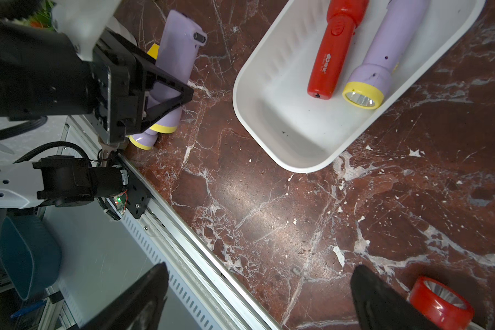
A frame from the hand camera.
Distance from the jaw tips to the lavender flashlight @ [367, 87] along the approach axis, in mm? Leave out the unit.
160
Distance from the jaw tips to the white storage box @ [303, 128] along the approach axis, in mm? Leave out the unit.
213
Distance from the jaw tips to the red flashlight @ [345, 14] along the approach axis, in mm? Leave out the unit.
212
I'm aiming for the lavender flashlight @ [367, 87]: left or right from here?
right
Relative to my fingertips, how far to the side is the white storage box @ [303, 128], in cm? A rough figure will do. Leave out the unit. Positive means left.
-7
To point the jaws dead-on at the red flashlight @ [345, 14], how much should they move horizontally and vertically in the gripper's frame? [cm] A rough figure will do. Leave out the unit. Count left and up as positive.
[-10, 14]
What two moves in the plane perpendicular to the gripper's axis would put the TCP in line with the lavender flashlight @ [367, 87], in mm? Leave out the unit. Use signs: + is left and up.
[-121, 68]
